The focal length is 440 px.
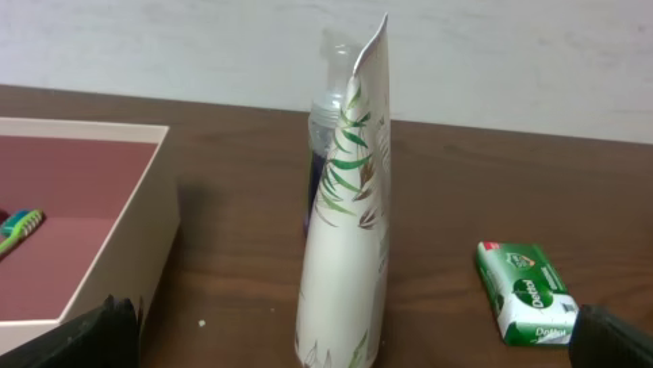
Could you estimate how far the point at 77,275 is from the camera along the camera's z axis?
329 millimetres

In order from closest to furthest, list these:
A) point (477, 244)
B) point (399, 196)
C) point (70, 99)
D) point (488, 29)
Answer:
point (477, 244)
point (399, 196)
point (488, 29)
point (70, 99)

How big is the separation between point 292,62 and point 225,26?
96 millimetres

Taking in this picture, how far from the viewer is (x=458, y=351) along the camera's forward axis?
296 mm

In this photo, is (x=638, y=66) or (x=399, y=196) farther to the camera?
(x=638, y=66)

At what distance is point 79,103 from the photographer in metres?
0.582

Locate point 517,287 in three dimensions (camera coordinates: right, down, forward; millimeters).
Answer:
(137, 74, 308)

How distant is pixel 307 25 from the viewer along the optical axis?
1.832 ft

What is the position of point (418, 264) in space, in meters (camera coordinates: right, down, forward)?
(0.078, 0.068, 0.368)

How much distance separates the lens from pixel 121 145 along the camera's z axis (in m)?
0.349

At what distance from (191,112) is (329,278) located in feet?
1.464

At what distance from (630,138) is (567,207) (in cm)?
26.5

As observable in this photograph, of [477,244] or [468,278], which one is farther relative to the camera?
[477,244]

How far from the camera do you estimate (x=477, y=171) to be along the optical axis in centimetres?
51.3

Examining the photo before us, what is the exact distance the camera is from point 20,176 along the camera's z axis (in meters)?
0.358

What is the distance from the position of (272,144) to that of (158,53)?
207 millimetres

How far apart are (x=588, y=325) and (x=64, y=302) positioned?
0.324 meters

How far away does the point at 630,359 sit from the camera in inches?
2.88

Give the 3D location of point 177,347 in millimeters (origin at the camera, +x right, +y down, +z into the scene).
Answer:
(-94, 104, 286)

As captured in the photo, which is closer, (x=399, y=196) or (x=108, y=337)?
(x=108, y=337)

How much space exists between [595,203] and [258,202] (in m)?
0.367

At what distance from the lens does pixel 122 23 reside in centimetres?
56.7

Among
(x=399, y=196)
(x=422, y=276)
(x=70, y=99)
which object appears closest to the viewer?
(x=422, y=276)
